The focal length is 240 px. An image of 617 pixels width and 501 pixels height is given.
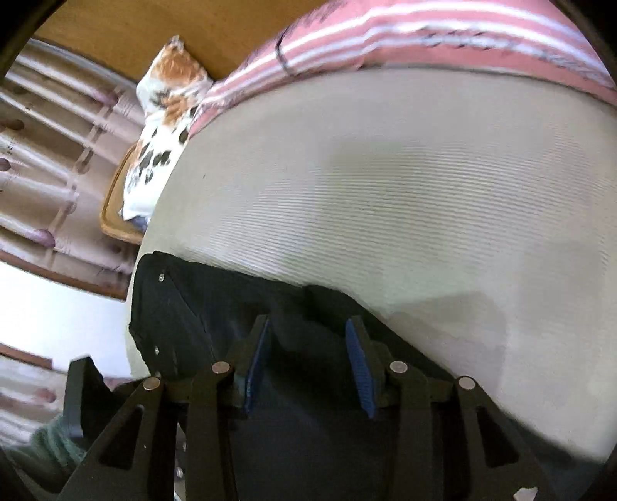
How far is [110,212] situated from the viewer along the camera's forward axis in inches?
27.46

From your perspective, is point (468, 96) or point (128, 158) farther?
point (128, 158)

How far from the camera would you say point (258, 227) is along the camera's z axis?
22.7cm

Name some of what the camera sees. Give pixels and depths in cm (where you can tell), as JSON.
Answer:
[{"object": "curtain", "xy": [46, 153]}, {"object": "white cushion", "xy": [166, 115], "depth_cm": 56.7}, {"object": "pants", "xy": [301, 347], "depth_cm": 14.8}]

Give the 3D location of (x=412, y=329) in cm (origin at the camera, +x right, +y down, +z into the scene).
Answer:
(6.1, 3.9, 12.5)

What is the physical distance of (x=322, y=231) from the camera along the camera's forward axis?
0.181 m

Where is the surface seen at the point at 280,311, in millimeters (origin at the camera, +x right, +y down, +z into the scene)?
(-19, 35, 165)

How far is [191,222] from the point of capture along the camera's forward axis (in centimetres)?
33.3

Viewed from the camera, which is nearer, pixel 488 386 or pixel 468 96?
pixel 488 386

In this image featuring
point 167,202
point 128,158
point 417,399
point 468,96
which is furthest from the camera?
point 128,158

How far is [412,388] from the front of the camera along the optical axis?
0.212 ft

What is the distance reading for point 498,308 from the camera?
0.099 meters

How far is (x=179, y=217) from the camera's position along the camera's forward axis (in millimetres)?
371

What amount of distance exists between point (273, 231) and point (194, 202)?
215 millimetres

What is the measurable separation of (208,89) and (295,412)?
0.772 metres

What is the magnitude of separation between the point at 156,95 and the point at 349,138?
2.462 ft

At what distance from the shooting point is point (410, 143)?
156 millimetres

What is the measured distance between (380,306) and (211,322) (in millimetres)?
141
